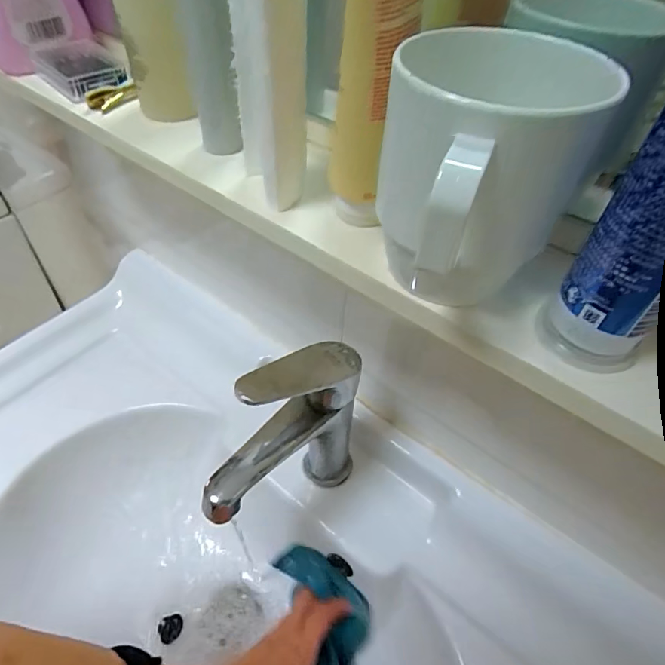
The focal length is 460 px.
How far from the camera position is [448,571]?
1.471 feet

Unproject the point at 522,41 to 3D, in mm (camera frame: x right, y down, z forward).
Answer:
(82, -126, 203)

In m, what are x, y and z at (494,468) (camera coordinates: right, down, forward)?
(0.155, 0.131, 0.442)

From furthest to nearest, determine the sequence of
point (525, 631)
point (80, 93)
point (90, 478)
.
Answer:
point (90, 478) > point (525, 631) > point (80, 93)

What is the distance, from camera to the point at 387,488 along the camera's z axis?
0.494 meters

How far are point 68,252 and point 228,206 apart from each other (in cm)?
104.4

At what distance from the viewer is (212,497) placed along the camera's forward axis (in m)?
0.343

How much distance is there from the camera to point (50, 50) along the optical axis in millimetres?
391

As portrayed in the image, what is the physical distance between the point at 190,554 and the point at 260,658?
7.95 inches

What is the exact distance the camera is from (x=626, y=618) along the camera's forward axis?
0.390 metres

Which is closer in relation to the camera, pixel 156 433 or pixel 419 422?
pixel 419 422

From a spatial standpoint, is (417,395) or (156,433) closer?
(417,395)

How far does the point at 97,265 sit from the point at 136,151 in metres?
1.021

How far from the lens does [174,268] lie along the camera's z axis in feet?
2.128

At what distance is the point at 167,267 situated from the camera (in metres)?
0.652

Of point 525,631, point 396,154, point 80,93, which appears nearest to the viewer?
point 396,154

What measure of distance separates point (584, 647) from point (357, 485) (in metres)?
0.243

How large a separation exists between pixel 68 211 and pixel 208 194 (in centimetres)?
101.8

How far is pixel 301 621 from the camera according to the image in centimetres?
41.9

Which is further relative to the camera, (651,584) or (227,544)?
(227,544)

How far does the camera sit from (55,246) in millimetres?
1116

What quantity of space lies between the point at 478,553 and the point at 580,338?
1.076 ft

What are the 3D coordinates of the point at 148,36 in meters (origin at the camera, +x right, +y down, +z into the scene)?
(-0.120, -0.192, 0.298)
